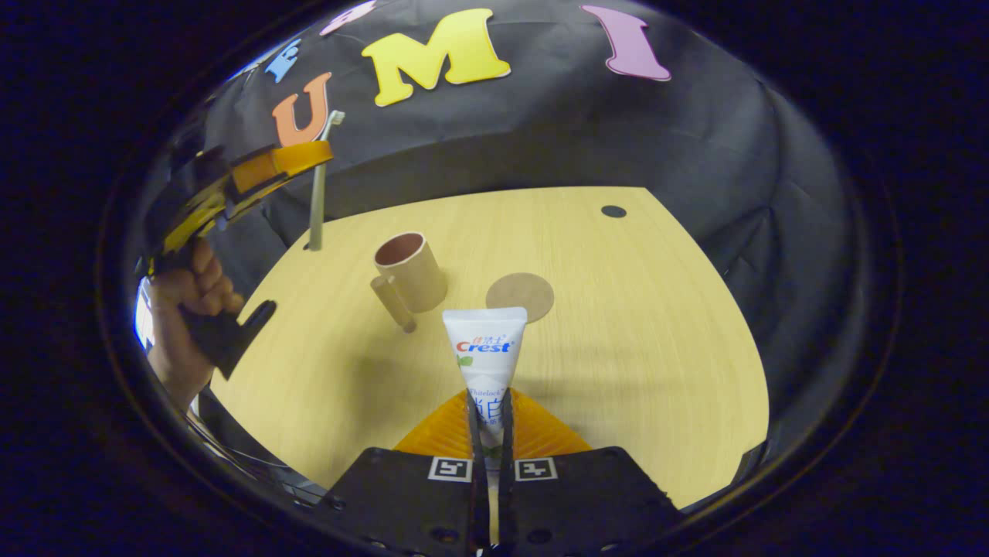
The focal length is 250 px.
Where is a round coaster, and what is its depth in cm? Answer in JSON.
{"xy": [520, 296], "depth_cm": 33.9}
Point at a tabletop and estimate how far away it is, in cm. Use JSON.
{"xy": [633, 325], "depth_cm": 27.6}
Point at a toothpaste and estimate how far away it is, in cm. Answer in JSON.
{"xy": [484, 348], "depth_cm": 11.9}
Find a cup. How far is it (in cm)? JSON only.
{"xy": [409, 271], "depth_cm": 29.1}
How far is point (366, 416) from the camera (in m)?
0.230
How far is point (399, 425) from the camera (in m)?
0.222
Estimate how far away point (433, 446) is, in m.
0.079
